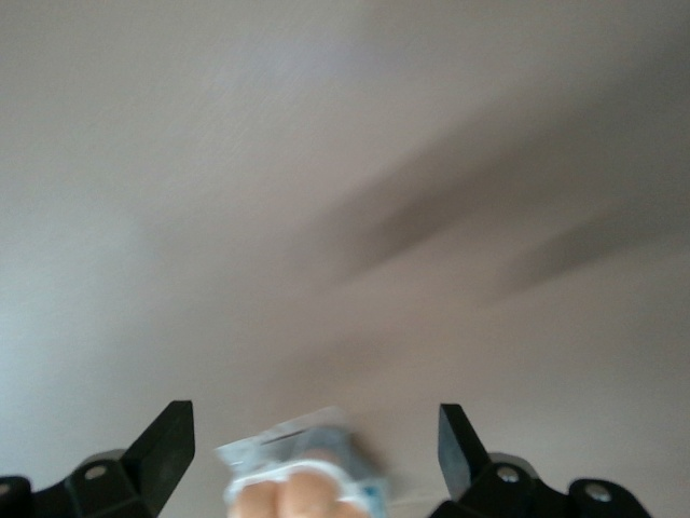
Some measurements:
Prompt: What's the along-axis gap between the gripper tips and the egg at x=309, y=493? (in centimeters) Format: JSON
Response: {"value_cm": 11.7}

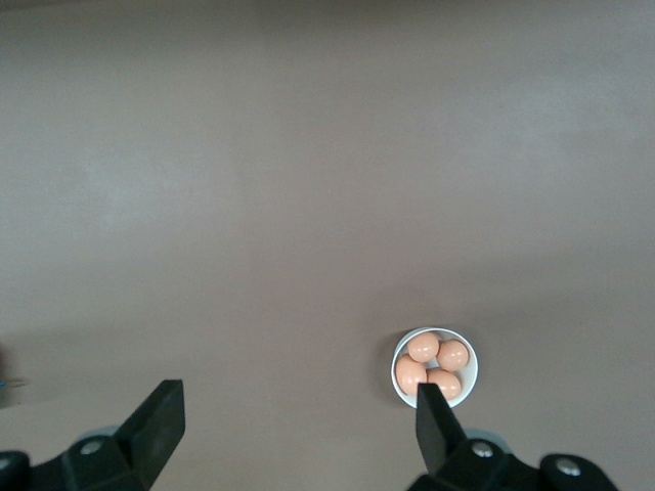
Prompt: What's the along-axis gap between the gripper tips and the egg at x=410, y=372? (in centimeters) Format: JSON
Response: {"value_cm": 35.1}

